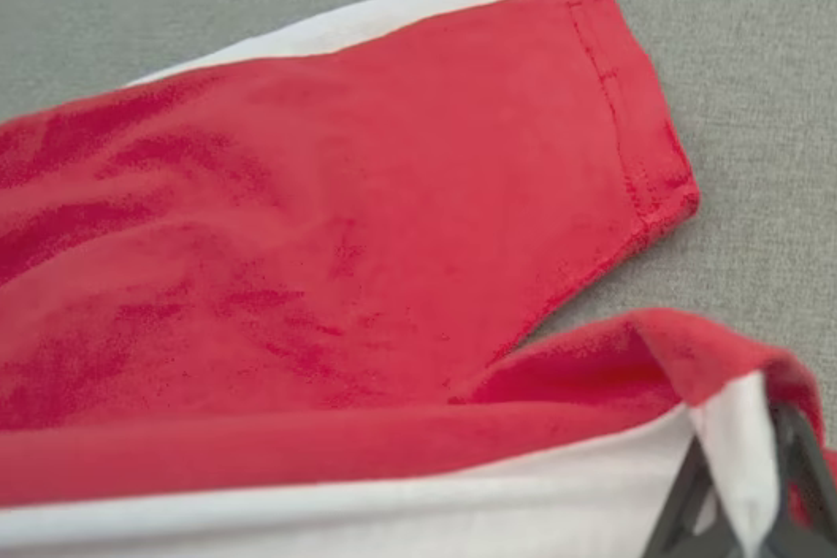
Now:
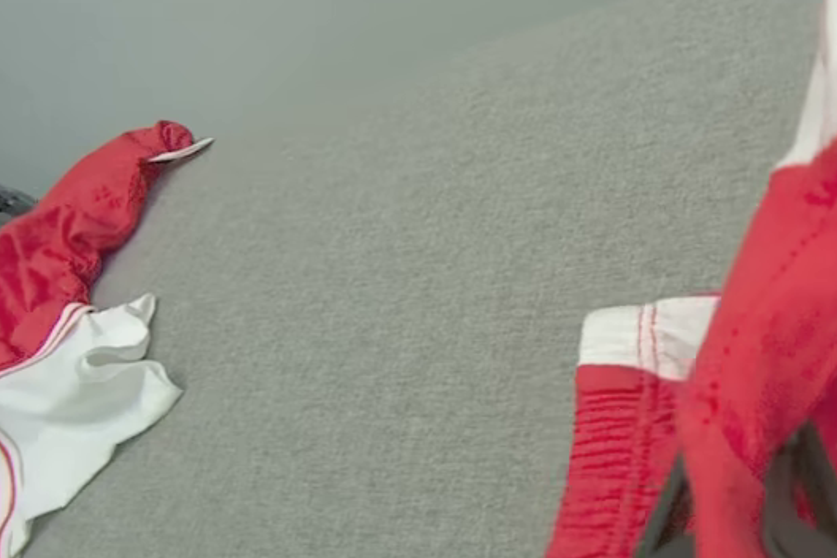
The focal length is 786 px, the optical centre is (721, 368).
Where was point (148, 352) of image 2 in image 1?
out of view
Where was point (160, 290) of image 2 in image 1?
out of view
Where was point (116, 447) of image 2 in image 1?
out of view
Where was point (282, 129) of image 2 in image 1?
out of view
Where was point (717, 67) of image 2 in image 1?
out of view
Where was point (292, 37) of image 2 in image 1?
out of view
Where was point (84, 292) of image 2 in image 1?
out of view
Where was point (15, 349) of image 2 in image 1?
out of view
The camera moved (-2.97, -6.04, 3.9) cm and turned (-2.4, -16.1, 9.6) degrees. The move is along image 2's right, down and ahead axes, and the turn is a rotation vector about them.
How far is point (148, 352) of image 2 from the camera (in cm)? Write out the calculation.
Same point in image 1: out of view, so can't triangulate
Depth: about 36.2 cm
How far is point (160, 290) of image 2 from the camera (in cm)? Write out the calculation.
Same point in image 1: out of view, so can't triangulate
Depth: about 38.6 cm
